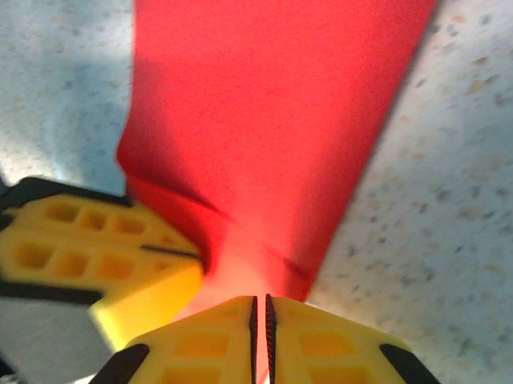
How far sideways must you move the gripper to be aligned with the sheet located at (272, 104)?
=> 3 mm to the right
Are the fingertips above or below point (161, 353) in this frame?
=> above
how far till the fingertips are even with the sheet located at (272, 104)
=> about 23 mm
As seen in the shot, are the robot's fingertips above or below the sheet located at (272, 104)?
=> below
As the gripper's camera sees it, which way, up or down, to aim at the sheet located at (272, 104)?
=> up
